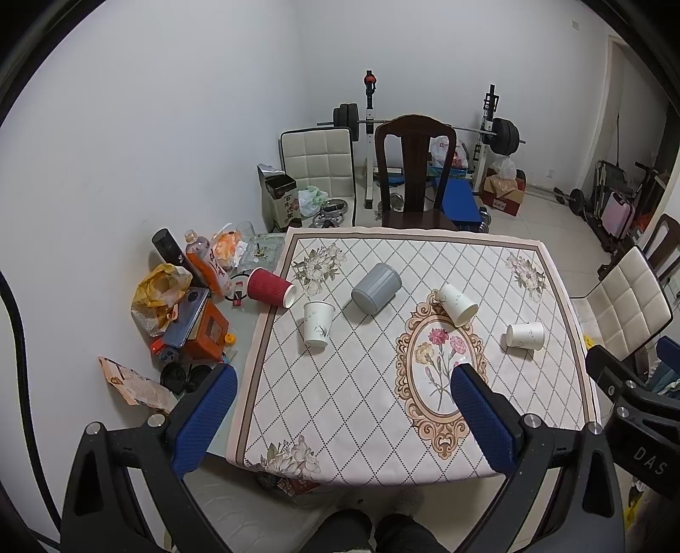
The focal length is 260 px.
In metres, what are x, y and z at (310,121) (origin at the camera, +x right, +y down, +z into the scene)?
(-0.267, -1.383, 1.846)

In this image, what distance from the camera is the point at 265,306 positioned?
0.670 m

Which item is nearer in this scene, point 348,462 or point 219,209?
point 348,462

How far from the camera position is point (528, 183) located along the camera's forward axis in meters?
2.156

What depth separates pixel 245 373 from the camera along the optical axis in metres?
0.555

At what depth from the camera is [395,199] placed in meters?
1.984

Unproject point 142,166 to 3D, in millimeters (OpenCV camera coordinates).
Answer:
(-493, -301, 451)

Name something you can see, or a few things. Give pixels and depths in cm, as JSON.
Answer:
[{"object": "patterned tablecloth", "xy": [349, 403], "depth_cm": 50.2}, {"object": "orange box", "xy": [208, 334], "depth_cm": 54.4}, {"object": "red cup", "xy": [270, 287], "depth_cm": 62.1}, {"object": "dark wooden chair", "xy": [414, 169], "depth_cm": 121.9}, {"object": "grey cup", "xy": [376, 288], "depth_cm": 58.7}, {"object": "white paper cup", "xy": [316, 323], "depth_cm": 56.2}]

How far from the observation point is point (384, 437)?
1.476 feet

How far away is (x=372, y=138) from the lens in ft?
6.319

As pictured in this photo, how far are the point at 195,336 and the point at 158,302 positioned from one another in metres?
0.135

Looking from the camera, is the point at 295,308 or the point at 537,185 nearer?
the point at 295,308

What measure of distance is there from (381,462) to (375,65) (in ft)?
7.905

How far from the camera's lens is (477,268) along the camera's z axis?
0.689 metres

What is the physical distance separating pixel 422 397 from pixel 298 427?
264 mm

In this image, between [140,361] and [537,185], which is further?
[537,185]

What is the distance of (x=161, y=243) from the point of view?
50.4cm

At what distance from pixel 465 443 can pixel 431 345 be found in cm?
24.0
